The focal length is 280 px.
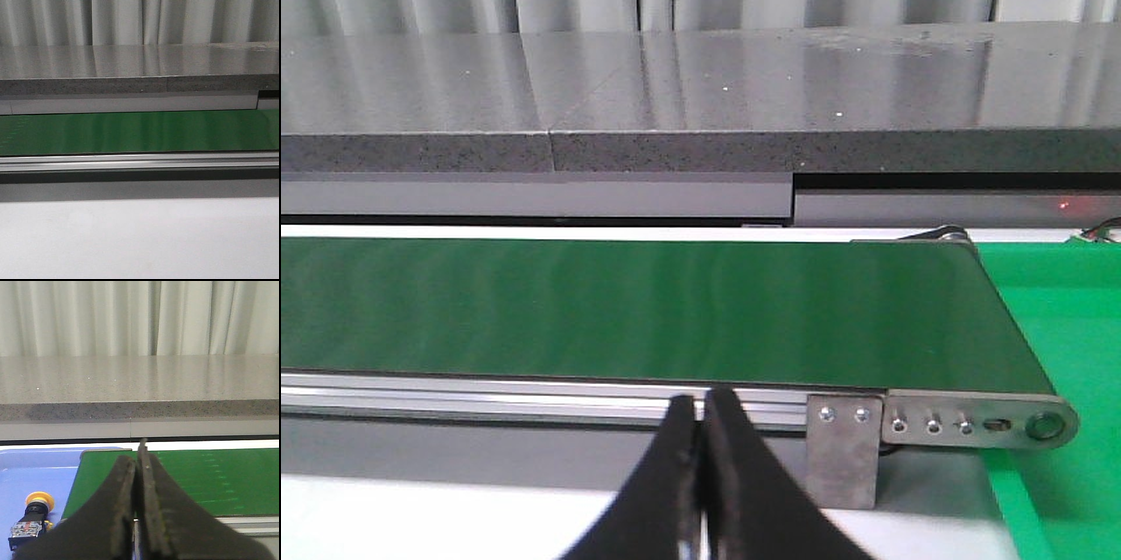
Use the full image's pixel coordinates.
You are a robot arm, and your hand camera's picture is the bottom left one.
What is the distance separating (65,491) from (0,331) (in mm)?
945

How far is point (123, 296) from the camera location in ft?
3.607

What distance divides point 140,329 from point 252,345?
47.2 centimetres

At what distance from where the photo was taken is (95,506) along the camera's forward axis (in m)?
0.080

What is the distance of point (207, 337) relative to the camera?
3.855 feet

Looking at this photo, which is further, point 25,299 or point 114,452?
point 25,299

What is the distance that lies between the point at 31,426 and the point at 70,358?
605 mm

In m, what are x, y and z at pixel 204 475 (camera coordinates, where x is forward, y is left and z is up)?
(0.382, -0.085, -0.073)

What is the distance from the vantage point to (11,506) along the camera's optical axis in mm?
431

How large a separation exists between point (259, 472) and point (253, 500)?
0.211 ft

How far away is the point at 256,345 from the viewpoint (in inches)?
46.97

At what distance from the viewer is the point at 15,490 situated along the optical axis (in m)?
0.468

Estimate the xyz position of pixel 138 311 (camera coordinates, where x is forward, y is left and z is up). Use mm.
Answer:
(1129, 4, 437)

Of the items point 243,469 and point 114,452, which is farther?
point 114,452

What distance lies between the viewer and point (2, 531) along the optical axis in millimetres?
384

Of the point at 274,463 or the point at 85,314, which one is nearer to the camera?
the point at 274,463

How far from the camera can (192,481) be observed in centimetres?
37.1
